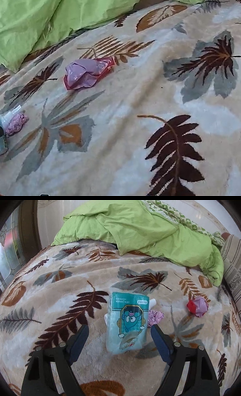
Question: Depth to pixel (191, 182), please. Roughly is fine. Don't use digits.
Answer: One hundred fifty-one millimetres

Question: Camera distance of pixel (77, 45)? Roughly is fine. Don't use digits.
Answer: Four hundred seventy-four millimetres

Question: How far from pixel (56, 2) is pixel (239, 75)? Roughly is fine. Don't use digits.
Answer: Five hundred five millimetres

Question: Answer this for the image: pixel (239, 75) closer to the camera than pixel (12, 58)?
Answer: Yes

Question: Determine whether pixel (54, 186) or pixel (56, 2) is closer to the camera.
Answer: Pixel (54, 186)

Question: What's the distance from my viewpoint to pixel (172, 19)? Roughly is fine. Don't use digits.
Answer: Four hundred twenty millimetres

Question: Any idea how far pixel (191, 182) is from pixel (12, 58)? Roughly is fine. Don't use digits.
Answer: Five hundred forty-three millimetres

